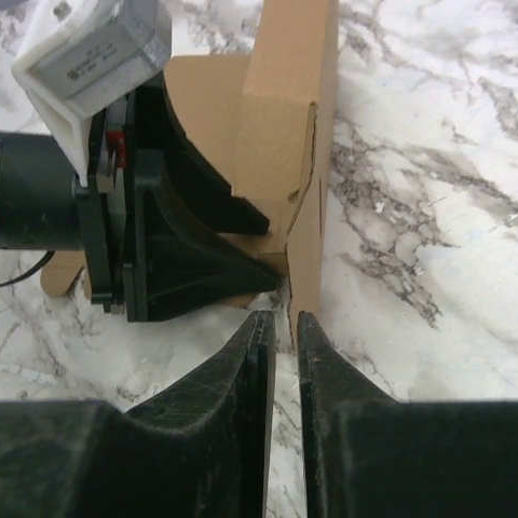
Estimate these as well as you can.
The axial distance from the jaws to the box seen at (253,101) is 8 cm.
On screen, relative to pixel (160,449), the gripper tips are higher.
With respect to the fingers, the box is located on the left.
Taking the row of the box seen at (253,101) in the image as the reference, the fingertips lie below it.
